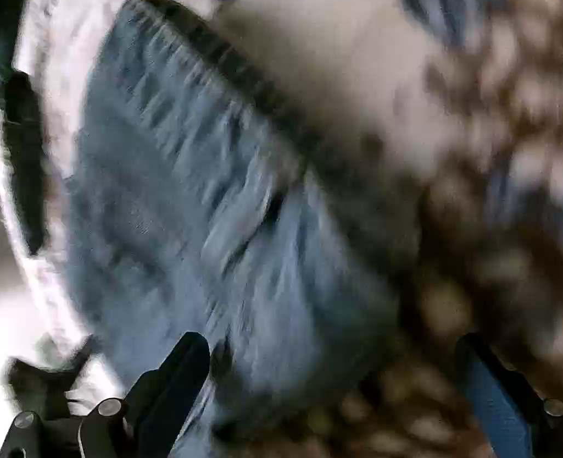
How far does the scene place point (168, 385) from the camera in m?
0.089

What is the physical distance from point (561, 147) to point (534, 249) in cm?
3.5

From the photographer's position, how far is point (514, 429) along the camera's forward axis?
0.186 feet

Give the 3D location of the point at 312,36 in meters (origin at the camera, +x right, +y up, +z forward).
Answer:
(0.010, 0.076, 0.117)

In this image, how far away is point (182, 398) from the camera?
96 mm

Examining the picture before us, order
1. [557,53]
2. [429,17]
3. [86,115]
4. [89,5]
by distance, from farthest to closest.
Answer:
[89,5] > [86,115] > [429,17] > [557,53]

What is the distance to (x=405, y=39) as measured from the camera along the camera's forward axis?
0.096m

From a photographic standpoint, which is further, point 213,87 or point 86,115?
point 86,115

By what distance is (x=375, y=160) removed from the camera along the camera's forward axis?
0.116 meters

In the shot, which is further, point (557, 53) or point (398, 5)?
point (398, 5)

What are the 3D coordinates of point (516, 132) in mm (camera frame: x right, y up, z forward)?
(70, 31, 82)

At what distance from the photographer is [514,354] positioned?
0.319ft

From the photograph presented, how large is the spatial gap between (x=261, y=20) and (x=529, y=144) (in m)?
0.118

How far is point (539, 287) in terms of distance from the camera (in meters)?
0.087

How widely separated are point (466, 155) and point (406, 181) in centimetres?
2.3

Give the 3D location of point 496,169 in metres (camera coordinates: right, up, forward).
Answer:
(0.067, 0.020, 0.089)

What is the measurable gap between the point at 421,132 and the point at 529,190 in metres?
0.041

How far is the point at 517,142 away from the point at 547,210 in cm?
2.4

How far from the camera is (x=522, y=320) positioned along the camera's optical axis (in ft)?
0.306

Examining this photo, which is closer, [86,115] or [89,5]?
[86,115]

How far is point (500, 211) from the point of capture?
3.61 inches

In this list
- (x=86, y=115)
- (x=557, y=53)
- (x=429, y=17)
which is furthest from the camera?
(x=86, y=115)

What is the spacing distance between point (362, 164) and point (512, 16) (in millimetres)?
76
